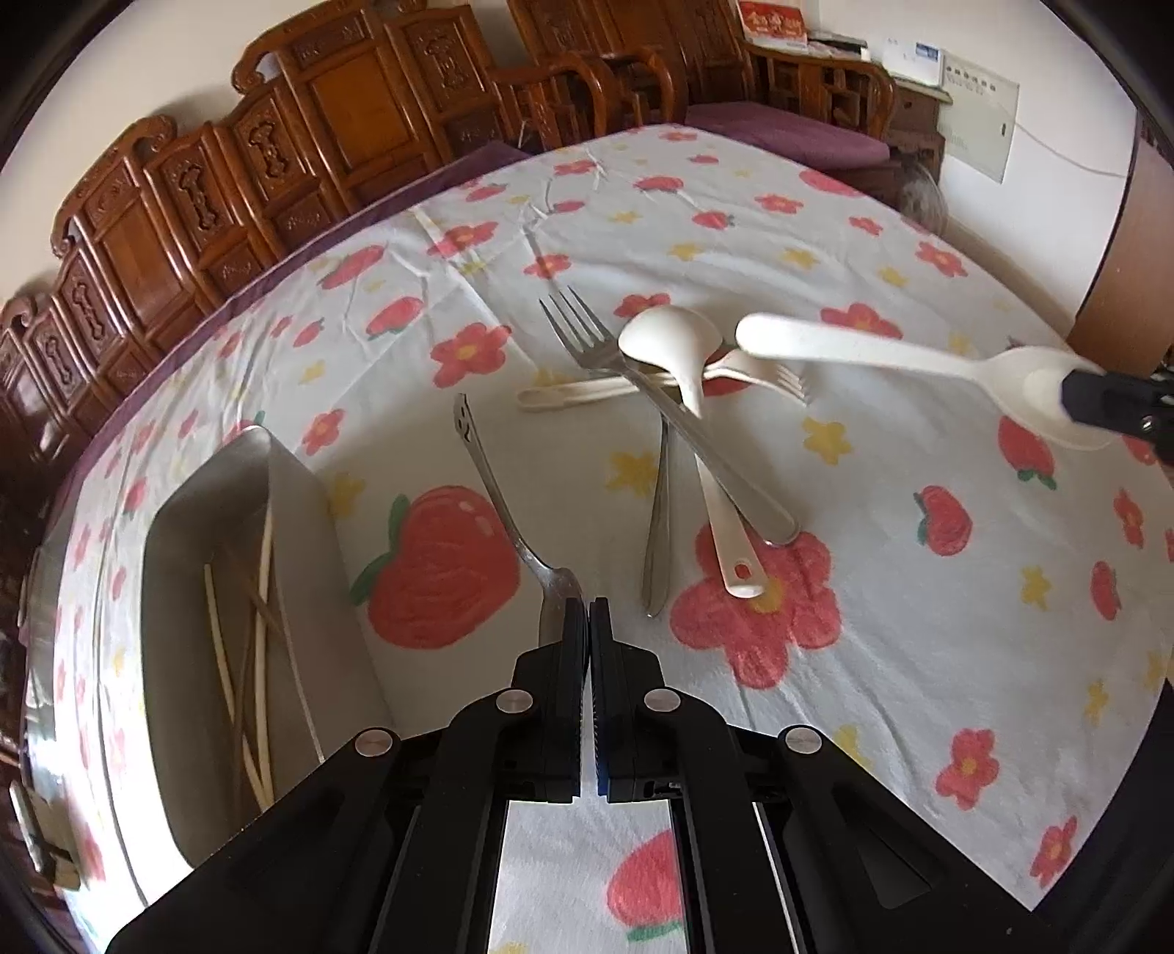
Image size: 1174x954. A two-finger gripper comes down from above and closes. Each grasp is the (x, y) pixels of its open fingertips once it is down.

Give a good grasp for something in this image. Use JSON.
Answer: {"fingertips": [[690, 576], [779, 550]]}

